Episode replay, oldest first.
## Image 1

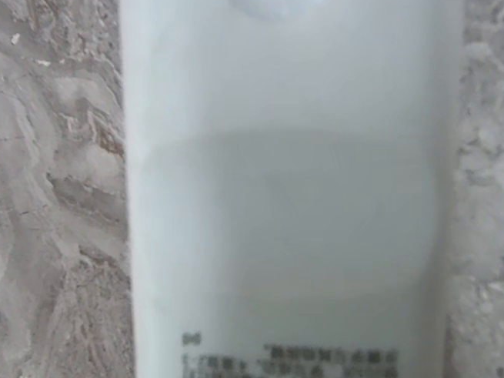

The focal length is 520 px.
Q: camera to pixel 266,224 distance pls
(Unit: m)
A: 0.073
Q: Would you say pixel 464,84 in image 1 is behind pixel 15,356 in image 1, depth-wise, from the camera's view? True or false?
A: False.
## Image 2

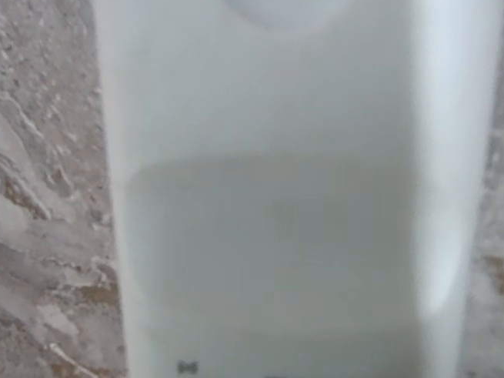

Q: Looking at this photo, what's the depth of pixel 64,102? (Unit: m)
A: 0.106
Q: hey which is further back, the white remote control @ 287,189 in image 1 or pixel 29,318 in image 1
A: pixel 29,318 in image 1
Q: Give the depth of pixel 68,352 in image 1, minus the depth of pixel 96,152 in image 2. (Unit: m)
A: 0.069
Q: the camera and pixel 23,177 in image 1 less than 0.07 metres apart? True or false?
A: False.
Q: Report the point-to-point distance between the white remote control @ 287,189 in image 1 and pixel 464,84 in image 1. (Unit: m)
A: 0.041
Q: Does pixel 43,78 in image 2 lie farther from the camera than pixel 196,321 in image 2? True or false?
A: True.
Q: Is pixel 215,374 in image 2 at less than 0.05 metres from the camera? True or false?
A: False.
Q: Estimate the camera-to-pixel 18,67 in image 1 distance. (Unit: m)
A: 0.153
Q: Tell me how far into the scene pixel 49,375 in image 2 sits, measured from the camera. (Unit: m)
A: 0.130
